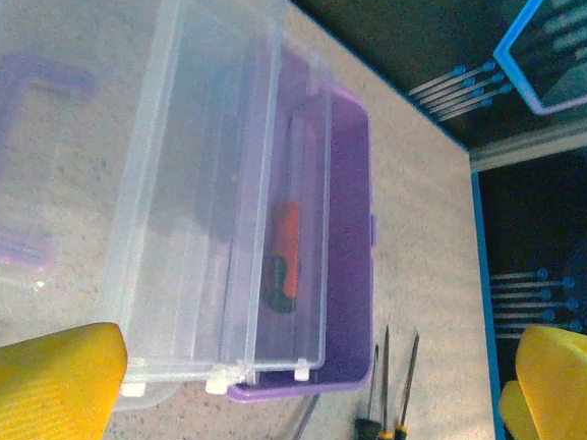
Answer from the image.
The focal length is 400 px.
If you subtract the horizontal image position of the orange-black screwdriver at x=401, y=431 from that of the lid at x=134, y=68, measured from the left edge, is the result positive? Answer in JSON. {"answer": "no"}
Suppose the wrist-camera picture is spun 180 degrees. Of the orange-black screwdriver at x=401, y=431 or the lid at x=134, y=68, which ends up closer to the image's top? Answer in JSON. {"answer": "the orange-black screwdriver"}
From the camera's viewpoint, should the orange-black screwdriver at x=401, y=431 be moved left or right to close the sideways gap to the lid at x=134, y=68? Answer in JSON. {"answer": "left"}
